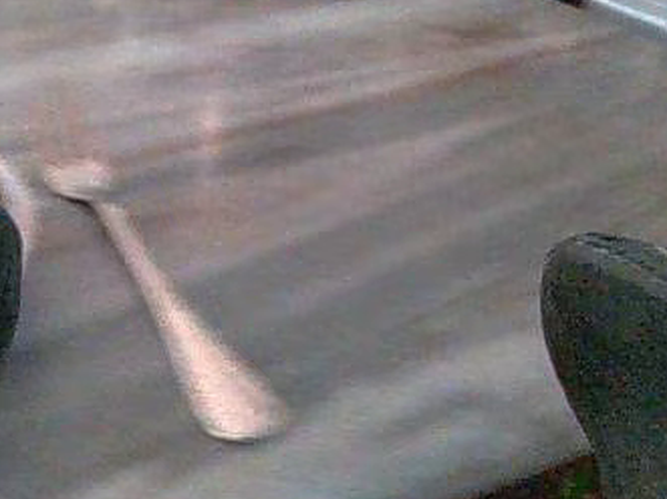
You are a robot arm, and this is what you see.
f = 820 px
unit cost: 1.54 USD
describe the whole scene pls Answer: A shiny, pinkish-silver utensil that looks like a spoon lies diagonally on a grey-brown streaked surface, with its wide handle end toward the bottom. Dark gripper fingers show at the left and right edges, and a pale strip crosses the top right corner. The image is blurry and grainy.
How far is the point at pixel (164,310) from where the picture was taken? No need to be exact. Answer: Maybe 25 centimeters.
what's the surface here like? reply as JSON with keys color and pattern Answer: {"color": "grey-brown", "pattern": "streaky, wood-like"}
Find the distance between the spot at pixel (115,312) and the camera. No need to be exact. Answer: 25 centimeters, roughly.
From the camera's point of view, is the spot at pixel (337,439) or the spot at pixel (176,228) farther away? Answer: The farther one is the spot at pixel (176,228).
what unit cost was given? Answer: The unit cost given is 1.54 USD.
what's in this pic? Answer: A blurry close-up of what looks like a spoon lying on a grey-brown streaked surface, with dark gripper fingers at the left and right edges.
